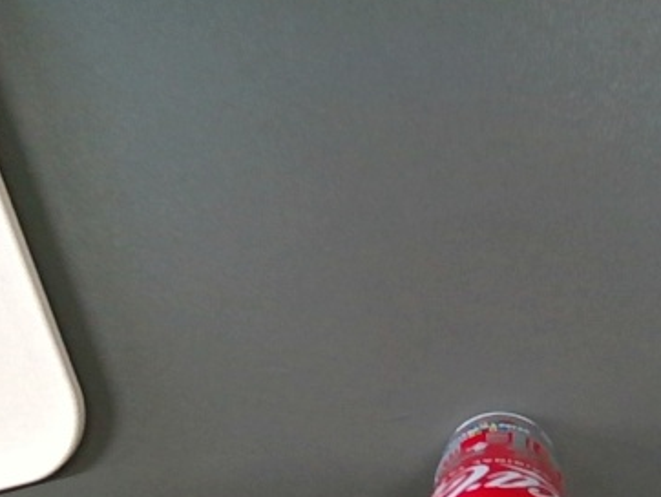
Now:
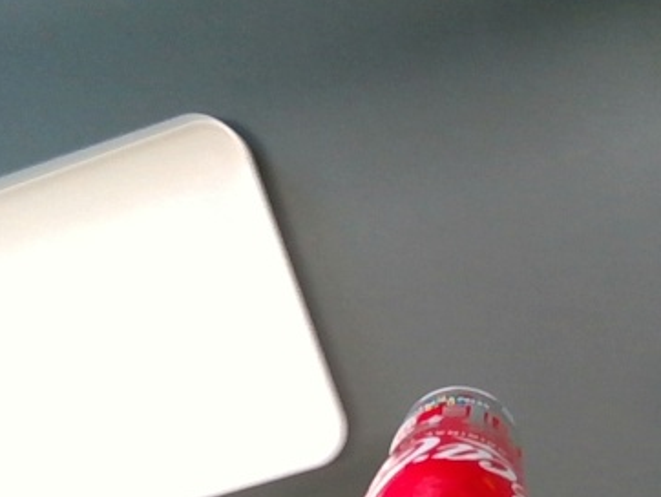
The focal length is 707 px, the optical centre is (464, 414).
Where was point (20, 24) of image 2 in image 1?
out of view
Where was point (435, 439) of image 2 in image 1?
moved
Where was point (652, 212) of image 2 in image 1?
[622, 13]
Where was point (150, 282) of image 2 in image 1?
out of view
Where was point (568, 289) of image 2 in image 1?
[463, 157]
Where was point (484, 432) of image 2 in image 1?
moved
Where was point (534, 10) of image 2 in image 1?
out of view
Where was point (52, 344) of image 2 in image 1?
out of view
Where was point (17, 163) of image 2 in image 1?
out of view
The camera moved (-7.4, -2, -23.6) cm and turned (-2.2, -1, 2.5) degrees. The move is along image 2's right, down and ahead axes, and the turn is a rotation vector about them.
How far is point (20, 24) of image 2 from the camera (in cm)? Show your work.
Same point in image 1: out of view, so can't triangulate
Estimated depth ≈ 47.1 cm
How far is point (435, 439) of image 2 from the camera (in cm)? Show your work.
Same point in image 1: it moved, so can't triangulate
Estimated depth ≈ 19.3 cm
